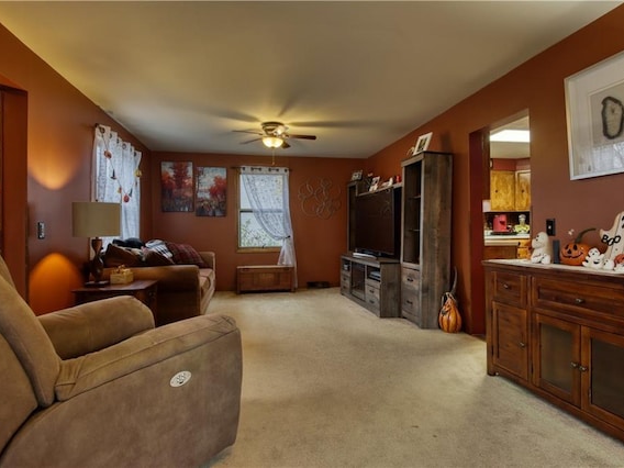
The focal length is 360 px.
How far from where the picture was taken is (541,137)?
273 centimetres

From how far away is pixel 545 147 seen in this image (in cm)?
269

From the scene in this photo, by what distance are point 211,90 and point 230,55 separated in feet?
2.47

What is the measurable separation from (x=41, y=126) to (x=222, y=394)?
2.59m

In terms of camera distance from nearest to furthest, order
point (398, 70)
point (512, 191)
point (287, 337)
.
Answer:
point (398, 70)
point (287, 337)
point (512, 191)

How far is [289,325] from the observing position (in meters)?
4.01

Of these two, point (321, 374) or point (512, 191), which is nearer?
point (321, 374)

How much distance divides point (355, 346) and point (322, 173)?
403 centimetres

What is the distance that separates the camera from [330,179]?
6704mm

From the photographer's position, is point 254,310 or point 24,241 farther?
point 254,310

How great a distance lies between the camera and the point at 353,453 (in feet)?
5.62

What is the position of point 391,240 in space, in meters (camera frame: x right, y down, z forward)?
(1.03, 0.08, 4.63)

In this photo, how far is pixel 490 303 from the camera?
8.60 ft

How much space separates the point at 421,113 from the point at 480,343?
8.47 feet

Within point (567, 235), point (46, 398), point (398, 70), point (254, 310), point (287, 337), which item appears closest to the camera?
point (46, 398)

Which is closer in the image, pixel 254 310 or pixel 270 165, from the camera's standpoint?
pixel 254 310

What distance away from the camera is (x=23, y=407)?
3.31 feet

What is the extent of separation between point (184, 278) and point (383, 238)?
2604 mm

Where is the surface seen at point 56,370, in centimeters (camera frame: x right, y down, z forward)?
(-79, 42, 111)

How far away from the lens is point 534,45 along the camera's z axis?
2589 millimetres

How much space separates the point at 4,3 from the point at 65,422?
2418mm

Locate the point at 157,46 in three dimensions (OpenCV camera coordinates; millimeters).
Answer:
(-1114, -1352, 2591)

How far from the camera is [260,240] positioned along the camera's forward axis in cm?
651
